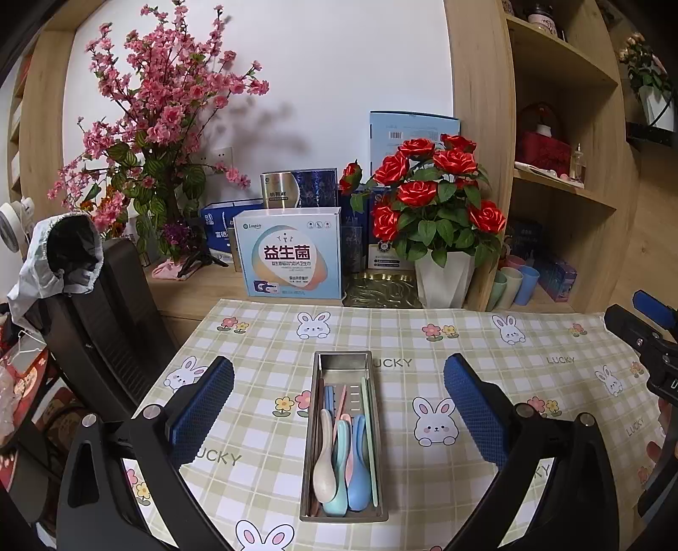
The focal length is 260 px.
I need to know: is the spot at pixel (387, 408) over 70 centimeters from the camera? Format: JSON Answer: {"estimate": false}
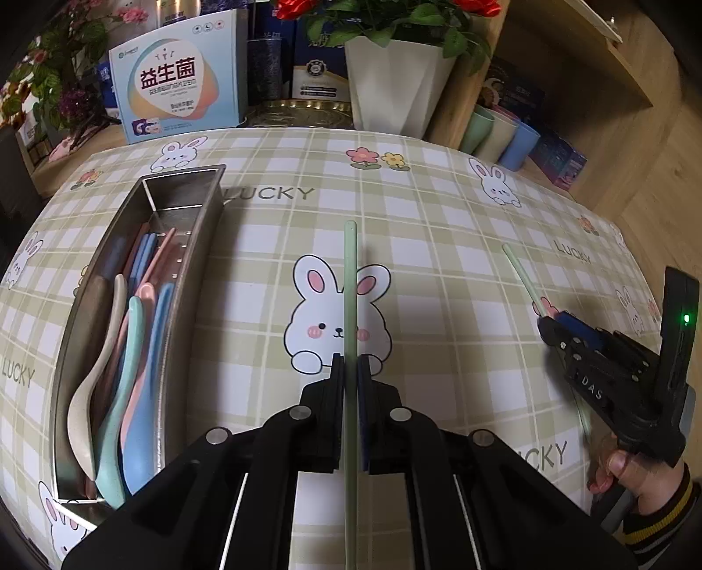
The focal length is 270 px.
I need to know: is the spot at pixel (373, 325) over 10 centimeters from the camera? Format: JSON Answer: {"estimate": true}
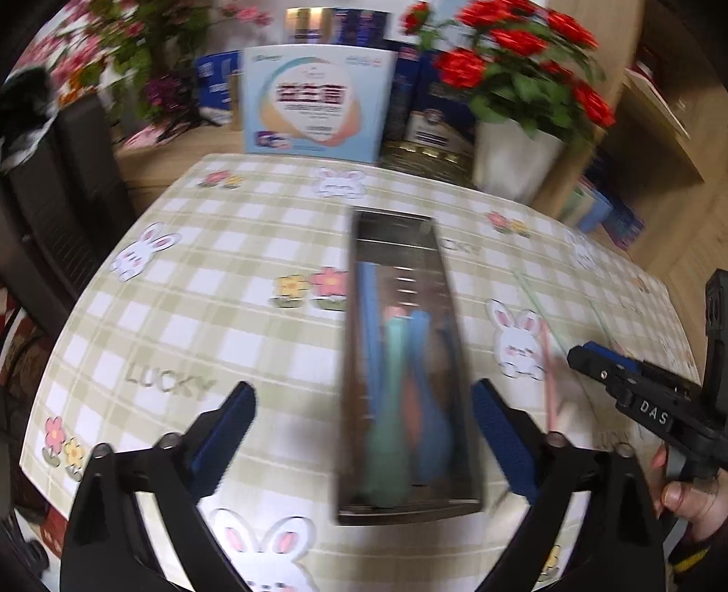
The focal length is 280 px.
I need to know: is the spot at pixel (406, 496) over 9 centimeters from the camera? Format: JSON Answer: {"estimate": true}
